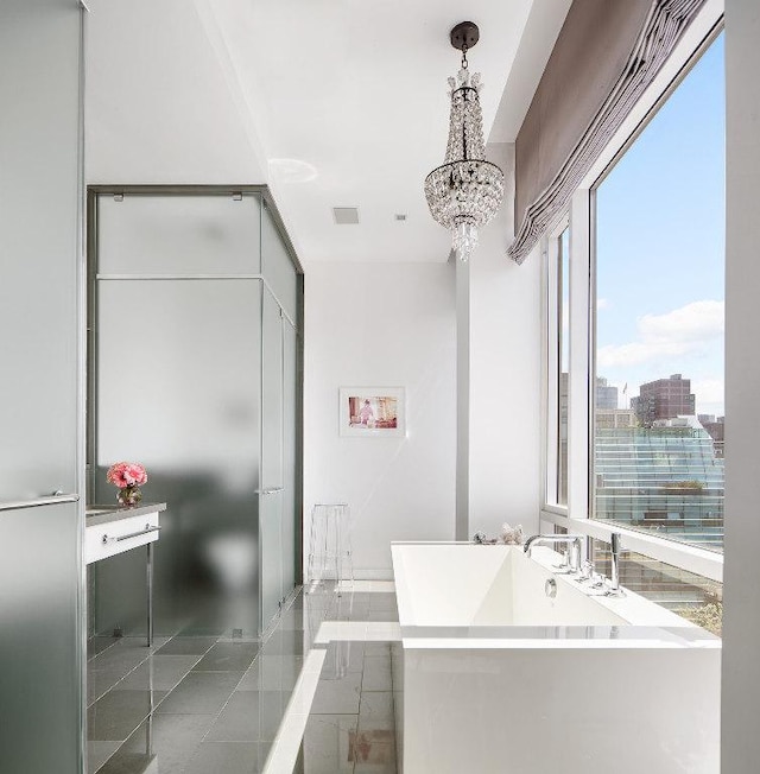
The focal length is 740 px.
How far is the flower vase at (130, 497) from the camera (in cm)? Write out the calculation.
Opposite edges: (117, 496), (141, 496)
Real size ≈ 12.3 cm
Size in pixels = 141 − 117 = 24 px
Depth = focal length × real size / size in pixels = 740 × 12.3 / 24 = 379.2 cm
